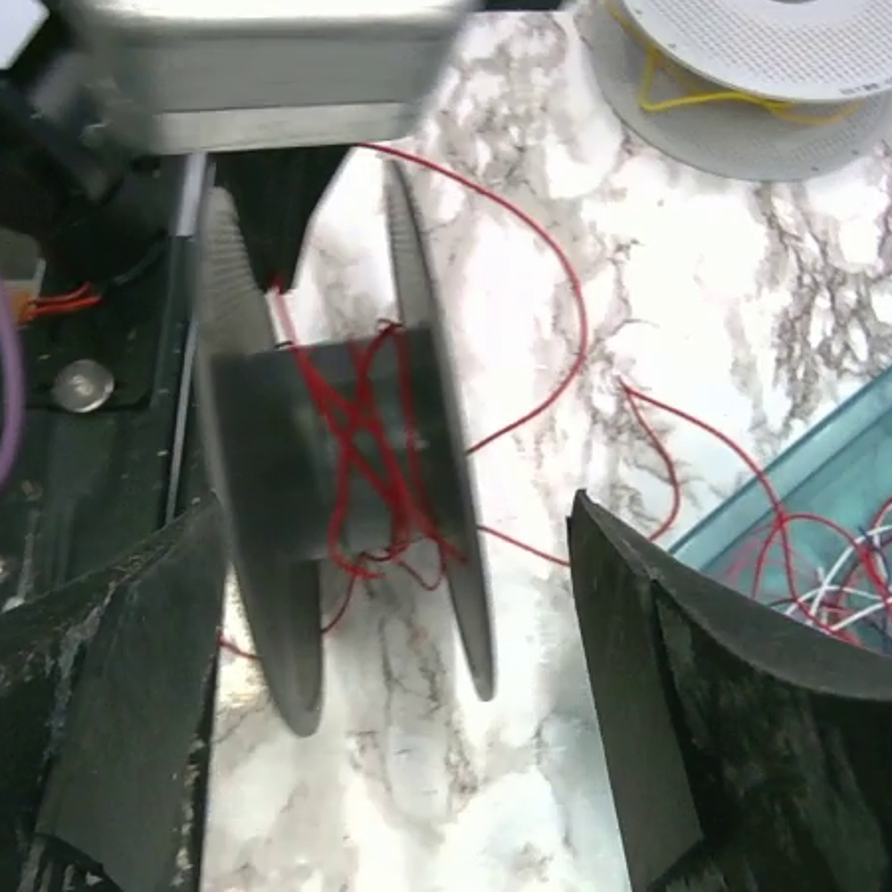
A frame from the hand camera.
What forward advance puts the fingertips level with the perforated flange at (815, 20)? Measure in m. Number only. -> 0.362
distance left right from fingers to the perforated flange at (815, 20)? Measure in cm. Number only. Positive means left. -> -22.4
